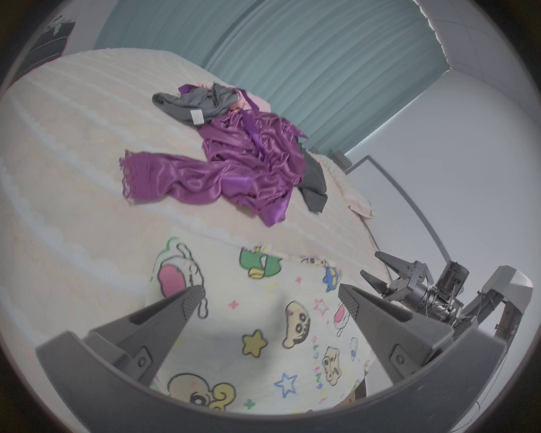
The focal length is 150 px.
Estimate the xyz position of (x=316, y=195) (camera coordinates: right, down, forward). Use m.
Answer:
(0.135, -0.062, 0.414)

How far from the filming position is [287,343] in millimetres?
102

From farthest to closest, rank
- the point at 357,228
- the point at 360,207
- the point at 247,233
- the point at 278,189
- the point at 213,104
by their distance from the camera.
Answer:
the point at 360,207
the point at 357,228
the point at 213,104
the point at 278,189
the point at 247,233

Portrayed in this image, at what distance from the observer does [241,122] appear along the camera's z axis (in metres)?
0.265

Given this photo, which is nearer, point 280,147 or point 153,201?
point 153,201

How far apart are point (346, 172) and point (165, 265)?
1719 millimetres

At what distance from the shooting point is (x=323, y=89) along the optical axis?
1085mm

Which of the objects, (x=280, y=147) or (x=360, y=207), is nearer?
(x=280, y=147)

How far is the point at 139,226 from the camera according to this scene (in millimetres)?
104

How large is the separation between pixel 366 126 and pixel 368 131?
0.250 ft

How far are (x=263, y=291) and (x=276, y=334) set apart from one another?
4.0 centimetres

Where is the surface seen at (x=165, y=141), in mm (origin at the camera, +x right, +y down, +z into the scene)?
(-157, -112, 175)

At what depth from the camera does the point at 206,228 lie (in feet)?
0.511

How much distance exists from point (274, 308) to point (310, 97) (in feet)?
5.466

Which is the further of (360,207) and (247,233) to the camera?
(360,207)

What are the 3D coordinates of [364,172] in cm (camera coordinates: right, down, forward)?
(95.3, -44.6, 128.5)

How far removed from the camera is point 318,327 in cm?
13.5

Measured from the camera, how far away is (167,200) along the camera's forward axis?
0.450 ft

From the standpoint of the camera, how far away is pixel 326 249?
0.338 m

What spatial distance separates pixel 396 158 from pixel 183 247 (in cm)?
170.4

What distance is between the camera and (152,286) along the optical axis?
88 millimetres

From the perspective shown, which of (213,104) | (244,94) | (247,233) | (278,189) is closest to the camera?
(247,233)

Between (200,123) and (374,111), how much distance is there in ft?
6.278
